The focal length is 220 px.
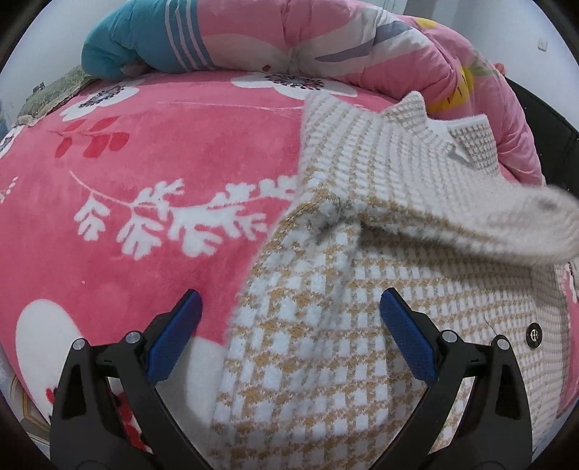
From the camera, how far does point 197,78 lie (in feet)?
1.145

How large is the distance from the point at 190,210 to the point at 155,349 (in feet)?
0.311

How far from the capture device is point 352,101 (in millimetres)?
349

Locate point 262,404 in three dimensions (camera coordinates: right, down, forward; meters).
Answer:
(-0.011, 0.066, 0.065)

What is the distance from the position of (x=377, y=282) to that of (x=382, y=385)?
0.189ft

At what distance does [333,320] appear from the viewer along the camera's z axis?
0.322 ft

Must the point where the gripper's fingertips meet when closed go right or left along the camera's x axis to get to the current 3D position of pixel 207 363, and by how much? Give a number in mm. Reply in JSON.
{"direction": "left", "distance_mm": 38}

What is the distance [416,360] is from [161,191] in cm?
18.2

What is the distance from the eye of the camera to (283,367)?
0.075 meters

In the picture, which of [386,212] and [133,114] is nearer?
[386,212]

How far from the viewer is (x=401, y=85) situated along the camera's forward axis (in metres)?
0.391

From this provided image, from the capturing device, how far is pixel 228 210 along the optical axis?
14.0 centimetres

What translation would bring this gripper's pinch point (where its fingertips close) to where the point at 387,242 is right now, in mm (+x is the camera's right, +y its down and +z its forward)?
(61, -27, 1)

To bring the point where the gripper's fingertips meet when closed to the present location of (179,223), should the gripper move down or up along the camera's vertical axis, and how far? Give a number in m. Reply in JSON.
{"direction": "up", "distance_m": 0.039}

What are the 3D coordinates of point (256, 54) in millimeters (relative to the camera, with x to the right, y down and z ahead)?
(-71, -369, 356)

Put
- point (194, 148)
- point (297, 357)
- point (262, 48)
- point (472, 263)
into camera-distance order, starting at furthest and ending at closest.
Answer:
point (262, 48) > point (194, 148) > point (472, 263) > point (297, 357)

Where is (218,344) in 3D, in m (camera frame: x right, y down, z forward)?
(-0.034, 0.053, 0.090)

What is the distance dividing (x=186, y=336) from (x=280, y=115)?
0.826 ft

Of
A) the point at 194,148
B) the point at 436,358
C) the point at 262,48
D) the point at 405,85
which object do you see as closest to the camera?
the point at 436,358

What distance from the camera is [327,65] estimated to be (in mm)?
382

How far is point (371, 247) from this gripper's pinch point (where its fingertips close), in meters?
0.055

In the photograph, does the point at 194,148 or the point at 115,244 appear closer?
the point at 115,244

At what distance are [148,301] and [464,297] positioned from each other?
0.660 ft

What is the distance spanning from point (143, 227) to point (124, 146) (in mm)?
127

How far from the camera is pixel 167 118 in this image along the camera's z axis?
0.213m

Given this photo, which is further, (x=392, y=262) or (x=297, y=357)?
(x=392, y=262)

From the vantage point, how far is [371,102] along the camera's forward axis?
36.8cm
